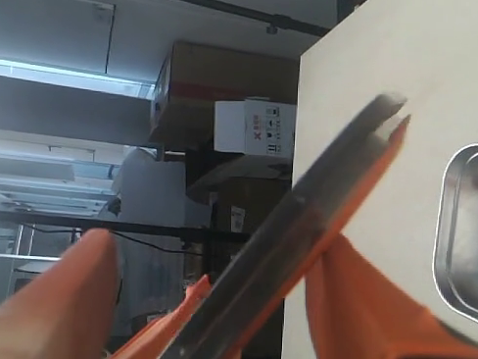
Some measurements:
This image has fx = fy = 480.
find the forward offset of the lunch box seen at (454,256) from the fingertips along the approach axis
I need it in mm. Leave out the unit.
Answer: 285
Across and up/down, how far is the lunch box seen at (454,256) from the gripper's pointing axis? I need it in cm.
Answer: right by 22.6, then down by 19.3
